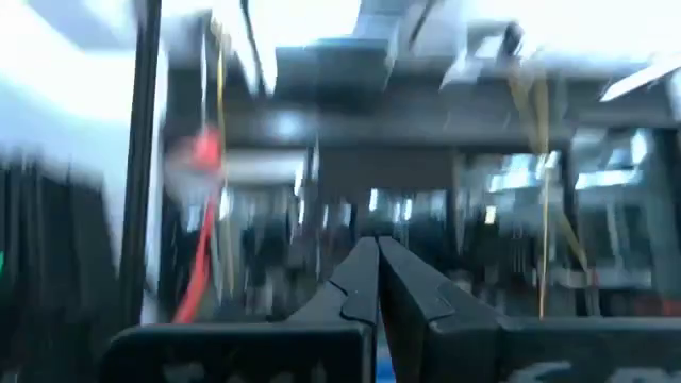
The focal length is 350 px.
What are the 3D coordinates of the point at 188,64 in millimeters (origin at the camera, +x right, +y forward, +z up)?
(-1335, 2862, 1077)

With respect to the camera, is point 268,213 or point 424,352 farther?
point 268,213

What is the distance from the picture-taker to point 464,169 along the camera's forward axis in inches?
134.94

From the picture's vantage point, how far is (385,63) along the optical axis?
3.382 m

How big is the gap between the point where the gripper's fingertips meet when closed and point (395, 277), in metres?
0.029

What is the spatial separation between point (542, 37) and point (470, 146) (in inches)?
47.39

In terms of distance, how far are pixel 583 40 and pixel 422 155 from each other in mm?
1878

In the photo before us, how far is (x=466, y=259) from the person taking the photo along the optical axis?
10.782 ft

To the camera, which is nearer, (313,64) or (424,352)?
(424,352)

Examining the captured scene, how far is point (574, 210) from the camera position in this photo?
3.489 m

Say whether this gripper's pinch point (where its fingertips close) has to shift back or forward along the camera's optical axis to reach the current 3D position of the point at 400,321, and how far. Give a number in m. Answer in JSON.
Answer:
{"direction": "back", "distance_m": 0.032}

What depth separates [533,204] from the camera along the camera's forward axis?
3.449 meters

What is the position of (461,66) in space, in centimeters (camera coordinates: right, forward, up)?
(112.1, 343.7, 126.8)

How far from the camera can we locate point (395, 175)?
3363 millimetres

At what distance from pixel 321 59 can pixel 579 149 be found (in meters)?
2.765

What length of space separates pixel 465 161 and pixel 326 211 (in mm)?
1467

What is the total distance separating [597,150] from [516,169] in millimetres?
889

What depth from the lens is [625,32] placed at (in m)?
3.245

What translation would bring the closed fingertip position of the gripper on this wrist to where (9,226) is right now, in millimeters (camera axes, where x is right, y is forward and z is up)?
(-1580, 1471, -132)

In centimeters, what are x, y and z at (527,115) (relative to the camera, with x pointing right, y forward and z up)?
(181.0, 349.1, 79.3)

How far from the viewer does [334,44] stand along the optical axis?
10.933 feet

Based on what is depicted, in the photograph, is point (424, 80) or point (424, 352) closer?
point (424, 352)

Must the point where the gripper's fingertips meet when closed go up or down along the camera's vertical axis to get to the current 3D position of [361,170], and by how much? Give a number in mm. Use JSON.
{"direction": "up", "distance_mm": 238}

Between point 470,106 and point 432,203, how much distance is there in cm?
104.9

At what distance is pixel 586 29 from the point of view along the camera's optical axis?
323.8 cm
